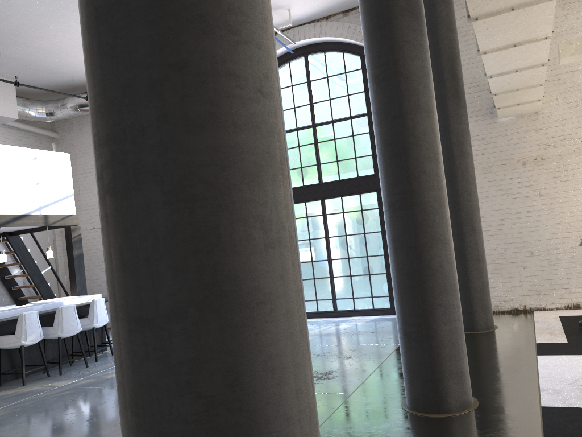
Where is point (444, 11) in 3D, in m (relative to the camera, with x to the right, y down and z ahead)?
(2.08, -2.92, 6.85)

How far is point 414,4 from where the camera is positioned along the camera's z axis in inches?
159

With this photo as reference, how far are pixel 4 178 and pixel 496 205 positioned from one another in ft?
25.2

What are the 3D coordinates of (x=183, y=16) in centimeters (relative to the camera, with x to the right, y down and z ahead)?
(-25, -49, 118)

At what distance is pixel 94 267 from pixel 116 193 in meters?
11.1

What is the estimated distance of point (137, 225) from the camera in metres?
1.18

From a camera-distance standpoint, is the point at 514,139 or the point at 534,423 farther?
the point at 514,139

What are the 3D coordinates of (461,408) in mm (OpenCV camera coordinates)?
(1325, 1415, 3922)

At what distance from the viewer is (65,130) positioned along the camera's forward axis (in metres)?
11.8

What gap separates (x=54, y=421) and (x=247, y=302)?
4605 millimetres

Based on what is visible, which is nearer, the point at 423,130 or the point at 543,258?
the point at 423,130

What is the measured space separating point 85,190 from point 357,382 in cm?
881

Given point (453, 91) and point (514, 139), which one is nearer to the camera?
point (453, 91)

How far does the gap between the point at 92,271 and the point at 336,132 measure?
6.42 metres

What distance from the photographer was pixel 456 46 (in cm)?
690

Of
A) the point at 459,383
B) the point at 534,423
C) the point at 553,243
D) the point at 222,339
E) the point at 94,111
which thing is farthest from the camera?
the point at 553,243

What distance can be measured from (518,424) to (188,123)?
3.44 metres

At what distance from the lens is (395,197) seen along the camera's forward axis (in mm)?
4040

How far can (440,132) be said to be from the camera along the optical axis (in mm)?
6876

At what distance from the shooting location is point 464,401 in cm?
394

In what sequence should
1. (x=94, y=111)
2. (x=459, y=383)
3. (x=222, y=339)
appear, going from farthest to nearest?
(x=459, y=383) > (x=94, y=111) > (x=222, y=339)

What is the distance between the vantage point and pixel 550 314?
7317mm

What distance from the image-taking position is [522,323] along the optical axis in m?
6.93
